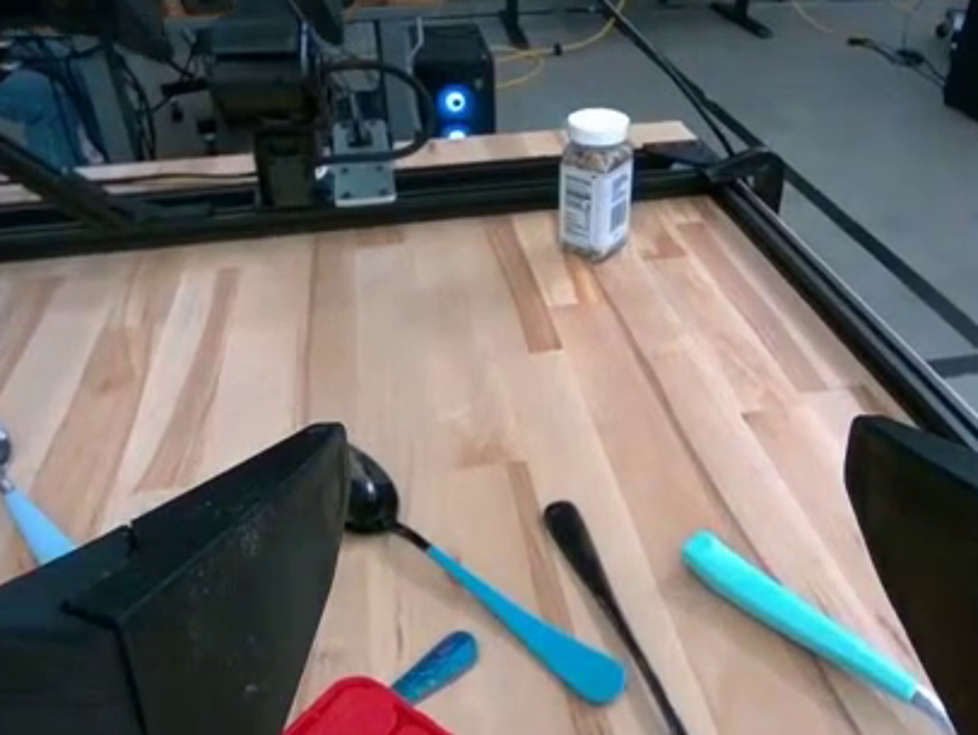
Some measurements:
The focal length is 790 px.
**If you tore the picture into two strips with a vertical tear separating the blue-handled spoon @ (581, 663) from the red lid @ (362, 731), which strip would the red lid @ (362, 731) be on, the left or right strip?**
left

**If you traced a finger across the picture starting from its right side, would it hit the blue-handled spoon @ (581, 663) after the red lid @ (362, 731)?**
no

